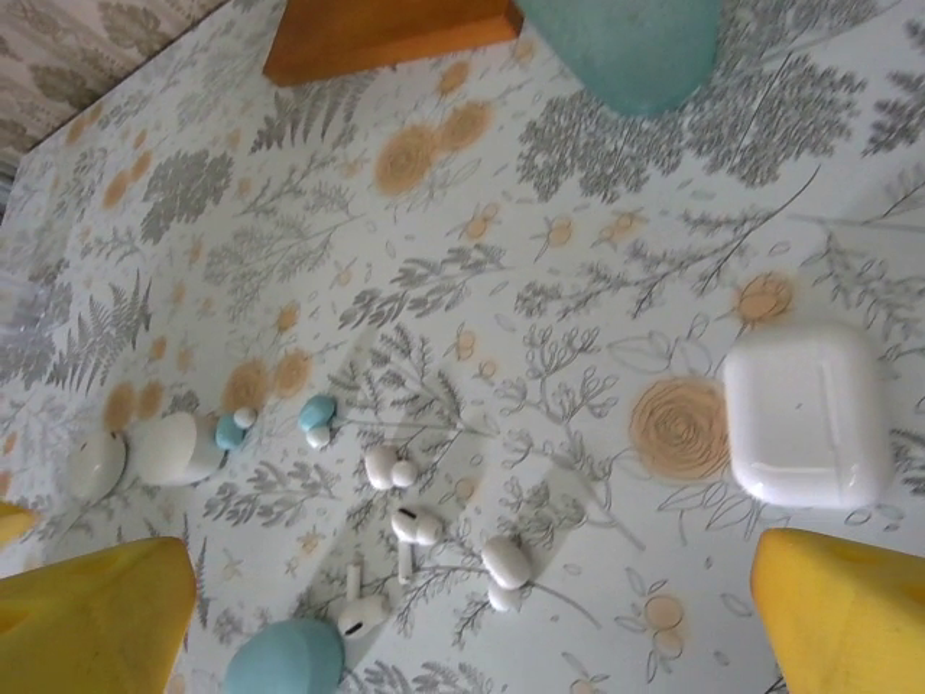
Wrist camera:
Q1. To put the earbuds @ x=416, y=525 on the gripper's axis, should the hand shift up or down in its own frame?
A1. down

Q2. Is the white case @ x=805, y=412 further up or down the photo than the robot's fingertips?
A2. up

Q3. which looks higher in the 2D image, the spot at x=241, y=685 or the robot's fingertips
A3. the robot's fingertips

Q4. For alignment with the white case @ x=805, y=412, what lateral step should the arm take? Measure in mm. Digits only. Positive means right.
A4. 104

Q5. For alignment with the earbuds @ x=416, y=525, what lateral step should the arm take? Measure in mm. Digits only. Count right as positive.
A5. -22

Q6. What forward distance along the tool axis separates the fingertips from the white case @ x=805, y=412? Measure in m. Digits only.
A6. 0.078

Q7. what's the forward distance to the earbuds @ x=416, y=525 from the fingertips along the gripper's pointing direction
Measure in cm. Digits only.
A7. 12.1

